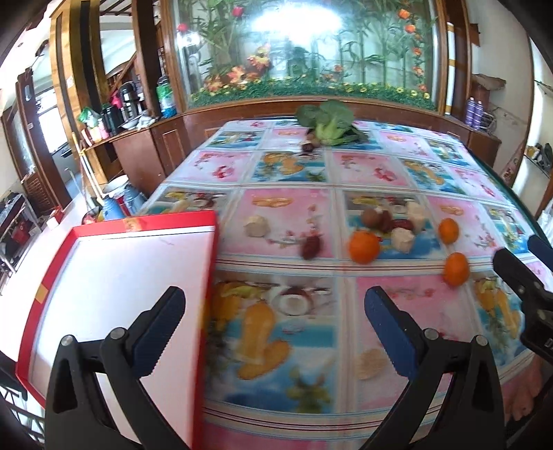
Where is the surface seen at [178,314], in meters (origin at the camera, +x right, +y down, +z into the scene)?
(-0.048, 0.043, 0.093)

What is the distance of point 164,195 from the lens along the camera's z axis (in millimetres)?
305

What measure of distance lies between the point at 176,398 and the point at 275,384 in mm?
73

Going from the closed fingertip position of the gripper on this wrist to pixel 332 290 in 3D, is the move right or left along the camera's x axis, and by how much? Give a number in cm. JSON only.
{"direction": "right", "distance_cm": 5.1}

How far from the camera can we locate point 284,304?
17.2 centimetres

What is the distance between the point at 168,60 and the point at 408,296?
1.537m

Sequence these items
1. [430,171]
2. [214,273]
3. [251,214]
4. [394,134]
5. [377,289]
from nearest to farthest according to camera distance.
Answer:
1. [377,289]
2. [214,273]
3. [251,214]
4. [430,171]
5. [394,134]

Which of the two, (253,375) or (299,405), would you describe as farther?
(253,375)

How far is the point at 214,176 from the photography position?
1.139ft

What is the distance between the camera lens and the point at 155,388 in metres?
0.106

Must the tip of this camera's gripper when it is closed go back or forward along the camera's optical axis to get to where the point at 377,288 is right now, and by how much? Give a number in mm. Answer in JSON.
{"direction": "back", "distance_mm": 34}

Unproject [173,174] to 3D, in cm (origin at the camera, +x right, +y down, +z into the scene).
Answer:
(-18.5, -9.8, 35.2)

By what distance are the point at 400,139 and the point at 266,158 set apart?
34.8 cm

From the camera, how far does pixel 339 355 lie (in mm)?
133

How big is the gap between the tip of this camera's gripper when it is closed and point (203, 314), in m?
0.054

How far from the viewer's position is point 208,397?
0.367 ft

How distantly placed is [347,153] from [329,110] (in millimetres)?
98

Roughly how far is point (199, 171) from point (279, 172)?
146 millimetres

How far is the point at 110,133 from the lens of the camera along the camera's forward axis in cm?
107.0

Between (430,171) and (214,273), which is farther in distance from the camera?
(430,171)

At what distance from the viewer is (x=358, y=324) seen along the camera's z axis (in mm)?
151

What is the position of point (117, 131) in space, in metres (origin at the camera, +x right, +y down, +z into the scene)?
(-1.104, -0.683, 1.080)

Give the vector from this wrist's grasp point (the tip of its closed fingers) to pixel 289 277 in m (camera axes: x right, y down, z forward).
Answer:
(0.014, 0.010, 0.063)

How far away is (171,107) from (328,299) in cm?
142.5

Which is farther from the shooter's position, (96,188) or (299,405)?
(96,188)

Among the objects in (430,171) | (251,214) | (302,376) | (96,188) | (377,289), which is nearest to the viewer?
(377,289)

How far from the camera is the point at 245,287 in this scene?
0.616ft
